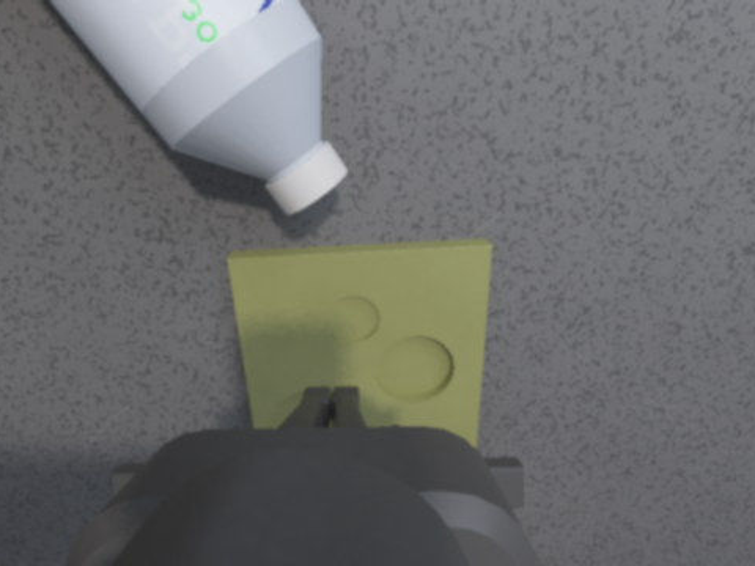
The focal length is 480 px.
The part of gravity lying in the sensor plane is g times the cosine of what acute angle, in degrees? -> 66
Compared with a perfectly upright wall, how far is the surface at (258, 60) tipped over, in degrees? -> 65
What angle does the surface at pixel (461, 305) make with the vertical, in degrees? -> 90
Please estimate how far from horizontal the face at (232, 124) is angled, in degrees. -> 37
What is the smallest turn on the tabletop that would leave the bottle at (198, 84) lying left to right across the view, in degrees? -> 57
